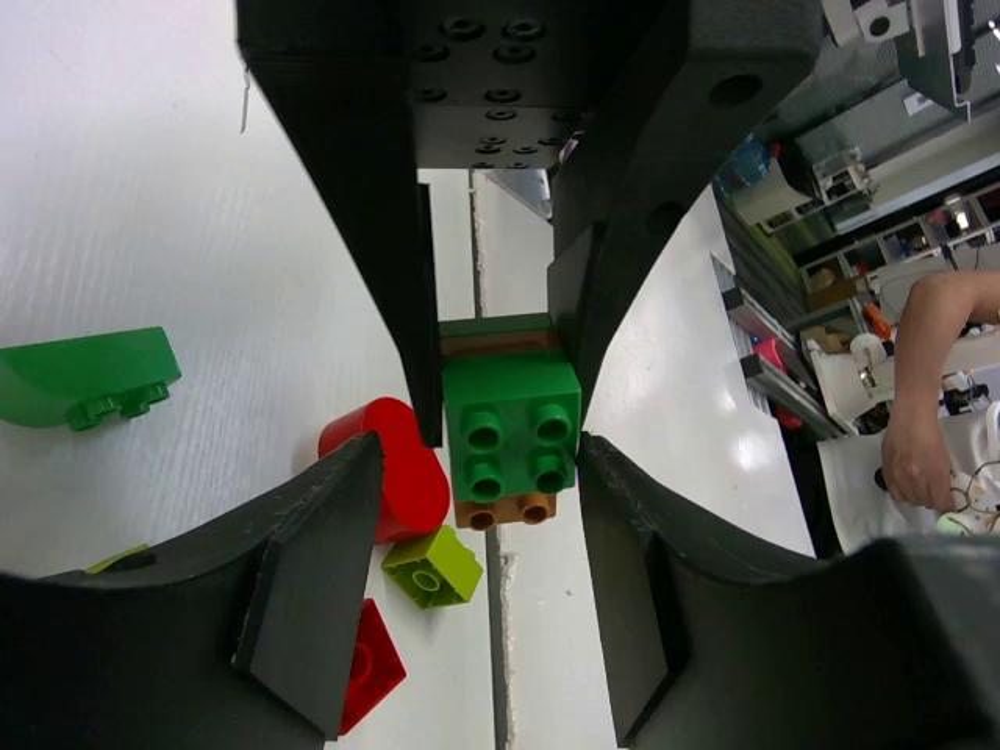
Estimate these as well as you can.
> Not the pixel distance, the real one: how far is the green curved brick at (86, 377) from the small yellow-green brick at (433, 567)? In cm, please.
about 15.4 centimeters
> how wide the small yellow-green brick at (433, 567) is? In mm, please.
about 37 millimeters
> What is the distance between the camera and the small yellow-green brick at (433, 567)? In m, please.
about 0.271 meters
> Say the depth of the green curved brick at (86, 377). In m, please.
about 0.184 meters
